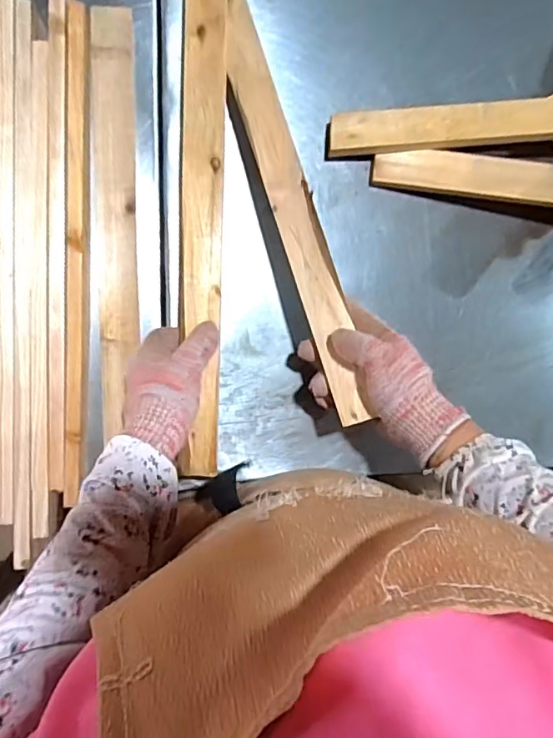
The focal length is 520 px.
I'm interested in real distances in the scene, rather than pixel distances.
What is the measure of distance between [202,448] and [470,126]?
43.4 cm

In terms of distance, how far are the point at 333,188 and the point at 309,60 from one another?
0.448 ft

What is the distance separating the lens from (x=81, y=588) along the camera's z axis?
1.171 ft

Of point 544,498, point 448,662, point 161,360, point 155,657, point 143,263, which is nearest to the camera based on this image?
point 448,662

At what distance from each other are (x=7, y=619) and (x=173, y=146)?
1.489ft

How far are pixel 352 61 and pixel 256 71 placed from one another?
128 millimetres

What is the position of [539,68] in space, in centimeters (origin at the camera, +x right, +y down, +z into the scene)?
(29.6, -33.8, 61.8)

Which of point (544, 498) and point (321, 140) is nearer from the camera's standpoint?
point (544, 498)

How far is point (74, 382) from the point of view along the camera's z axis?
498mm

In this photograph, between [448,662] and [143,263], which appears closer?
[448,662]

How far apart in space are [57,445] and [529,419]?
53.0 cm

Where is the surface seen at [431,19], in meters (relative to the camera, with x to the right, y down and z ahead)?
(0.170, -0.385, 0.600)

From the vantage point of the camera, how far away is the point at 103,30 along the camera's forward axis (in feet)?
1.665

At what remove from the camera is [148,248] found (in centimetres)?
54.8

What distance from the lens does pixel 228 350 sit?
1.848 feet

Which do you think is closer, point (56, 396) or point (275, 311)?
point (56, 396)

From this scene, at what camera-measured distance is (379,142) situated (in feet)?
1.834

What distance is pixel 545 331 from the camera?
0.629m

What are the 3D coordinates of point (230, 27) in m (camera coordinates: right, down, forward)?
(-0.045, -0.327, 0.512)

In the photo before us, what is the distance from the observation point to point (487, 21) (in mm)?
612

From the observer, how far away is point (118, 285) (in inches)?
20.69

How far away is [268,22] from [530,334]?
1.478 feet

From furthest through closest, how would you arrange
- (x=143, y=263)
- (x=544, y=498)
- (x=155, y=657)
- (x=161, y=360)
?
1. (x=143, y=263)
2. (x=161, y=360)
3. (x=544, y=498)
4. (x=155, y=657)
